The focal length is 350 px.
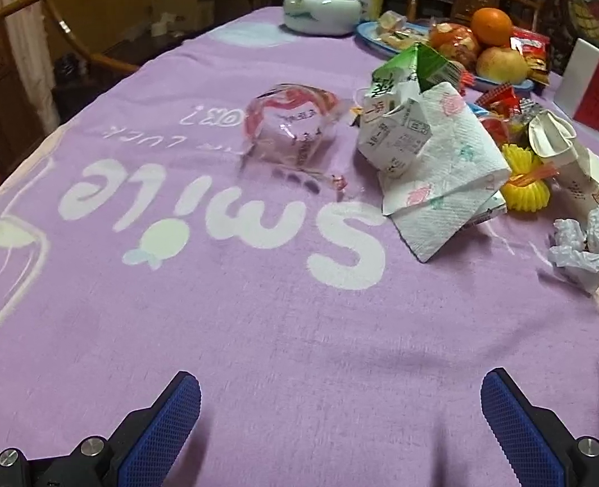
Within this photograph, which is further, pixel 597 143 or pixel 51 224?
pixel 597 143

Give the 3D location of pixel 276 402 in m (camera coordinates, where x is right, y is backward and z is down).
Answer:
(-0.011, -0.137, 0.067)

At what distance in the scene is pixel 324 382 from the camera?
5.65 inches

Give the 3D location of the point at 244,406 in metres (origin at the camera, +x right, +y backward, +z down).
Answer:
(-0.025, -0.135, 0.069)

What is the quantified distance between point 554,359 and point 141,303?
230mm

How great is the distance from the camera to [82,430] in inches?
4.69

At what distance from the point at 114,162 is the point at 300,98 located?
157 mm

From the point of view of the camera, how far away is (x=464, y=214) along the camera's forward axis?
17.2cm

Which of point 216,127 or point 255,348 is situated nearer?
point 255,348

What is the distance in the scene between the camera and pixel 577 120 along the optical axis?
418 millimetres

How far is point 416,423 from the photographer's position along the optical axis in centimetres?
13.0

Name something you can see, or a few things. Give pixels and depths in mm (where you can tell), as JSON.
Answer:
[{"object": "crumpled white plastic bag", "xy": [588, 246], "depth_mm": 167}, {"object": "yellow foam fruit net", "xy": [526, 180]}, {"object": "crushed green-and-white carton", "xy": [399, 102], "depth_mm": 185}, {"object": "white lidded pot", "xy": [320, 9], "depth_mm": 475}, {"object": "torn white paper box", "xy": [579, 169], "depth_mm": 182}, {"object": "purple cloth", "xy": [284, 321], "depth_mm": 164}]

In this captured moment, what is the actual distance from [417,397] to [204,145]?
0.231m

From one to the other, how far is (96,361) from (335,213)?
162mm

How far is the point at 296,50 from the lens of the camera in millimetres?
445

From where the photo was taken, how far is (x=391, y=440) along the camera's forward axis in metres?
0.125

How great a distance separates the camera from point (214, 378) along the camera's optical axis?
5.63 inches

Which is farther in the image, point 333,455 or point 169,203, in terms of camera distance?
point 169,203
